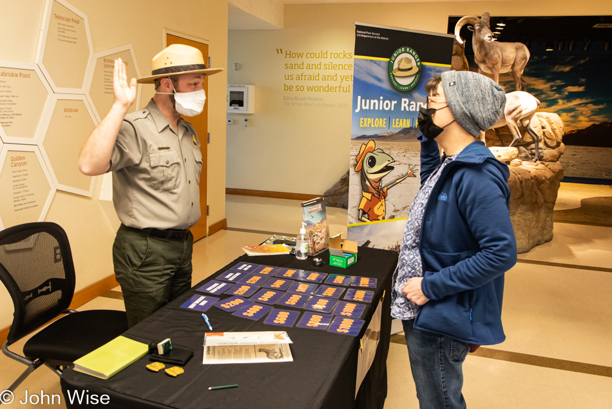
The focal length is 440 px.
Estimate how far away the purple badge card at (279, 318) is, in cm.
172.2
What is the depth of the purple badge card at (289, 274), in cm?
219.5
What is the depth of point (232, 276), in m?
2.133
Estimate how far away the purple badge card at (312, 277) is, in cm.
217.0
